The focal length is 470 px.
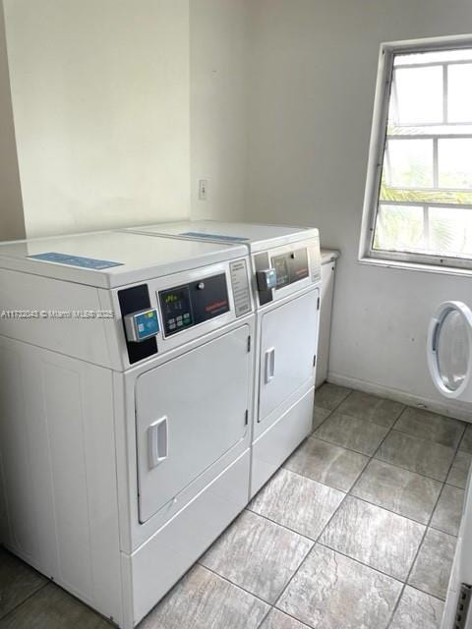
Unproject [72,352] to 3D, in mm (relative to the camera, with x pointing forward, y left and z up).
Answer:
(1315, 459, -106)

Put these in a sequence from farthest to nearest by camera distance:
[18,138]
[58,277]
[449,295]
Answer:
1. [449,295]
2. [18,138]
3. [58,277]

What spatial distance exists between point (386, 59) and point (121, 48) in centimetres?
166

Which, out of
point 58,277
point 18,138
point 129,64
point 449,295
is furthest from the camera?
point 449,295

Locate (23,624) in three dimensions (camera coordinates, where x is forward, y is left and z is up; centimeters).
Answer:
(153, 69, -101)

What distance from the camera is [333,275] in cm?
317

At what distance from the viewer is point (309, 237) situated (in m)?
2.25

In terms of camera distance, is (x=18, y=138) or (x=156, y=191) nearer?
(x=18, y=138)

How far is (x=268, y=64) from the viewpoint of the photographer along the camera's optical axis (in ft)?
10.1

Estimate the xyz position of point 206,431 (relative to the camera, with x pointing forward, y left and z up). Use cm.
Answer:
(167, 11, -42)

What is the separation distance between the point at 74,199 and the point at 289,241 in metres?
0.91

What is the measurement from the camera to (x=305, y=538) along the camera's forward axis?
1958 mm

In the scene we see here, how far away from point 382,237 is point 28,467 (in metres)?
2.49

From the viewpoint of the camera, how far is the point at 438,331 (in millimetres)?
2369

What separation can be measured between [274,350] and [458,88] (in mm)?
1928

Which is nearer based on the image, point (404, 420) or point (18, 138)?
point (18, 138)

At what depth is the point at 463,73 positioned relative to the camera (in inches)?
104

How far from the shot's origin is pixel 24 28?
157 cm

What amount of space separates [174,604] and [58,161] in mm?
1657

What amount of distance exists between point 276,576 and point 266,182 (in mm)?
2451

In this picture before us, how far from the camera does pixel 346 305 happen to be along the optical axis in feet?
10.6

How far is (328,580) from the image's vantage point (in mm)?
1754
